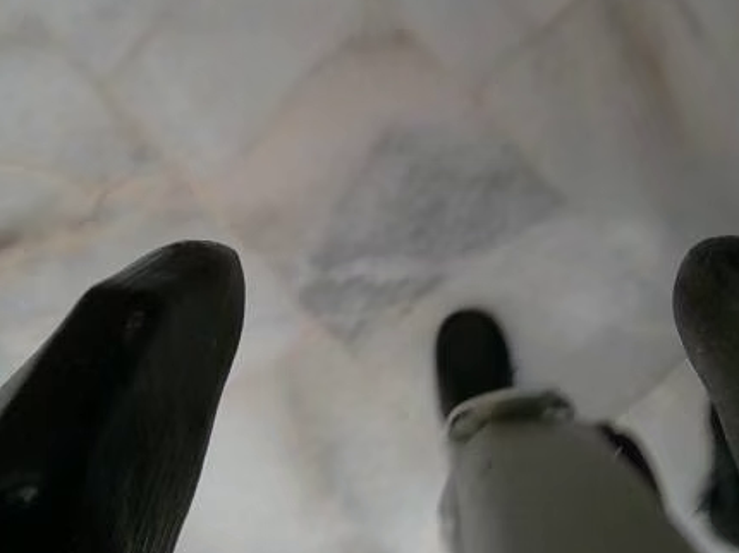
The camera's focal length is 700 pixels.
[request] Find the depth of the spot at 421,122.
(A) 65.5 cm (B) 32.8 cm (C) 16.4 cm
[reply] A
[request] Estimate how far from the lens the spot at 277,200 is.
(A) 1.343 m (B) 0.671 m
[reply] B
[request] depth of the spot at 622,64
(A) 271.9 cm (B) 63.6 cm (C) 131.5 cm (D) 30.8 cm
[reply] B
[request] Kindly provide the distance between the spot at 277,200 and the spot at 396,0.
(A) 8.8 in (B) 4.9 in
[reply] A
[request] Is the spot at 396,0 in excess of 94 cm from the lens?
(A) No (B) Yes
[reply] A
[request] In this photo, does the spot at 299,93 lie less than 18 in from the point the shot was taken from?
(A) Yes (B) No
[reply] B
